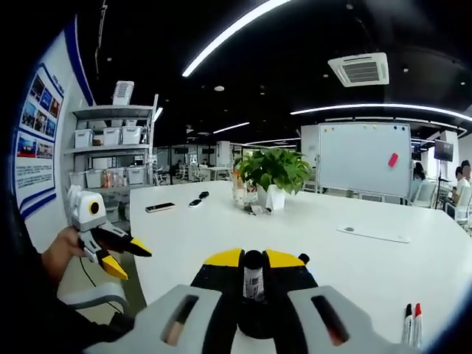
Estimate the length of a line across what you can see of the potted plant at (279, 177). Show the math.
Physical size ≈ 24.6 cm
Edges: (260, 151), (291, 193)
Size in the image = √((291 - 260)² + (193 - 151)²) = 52 px
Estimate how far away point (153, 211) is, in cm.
66.4
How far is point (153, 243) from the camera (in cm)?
37.7
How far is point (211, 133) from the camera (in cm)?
555.2
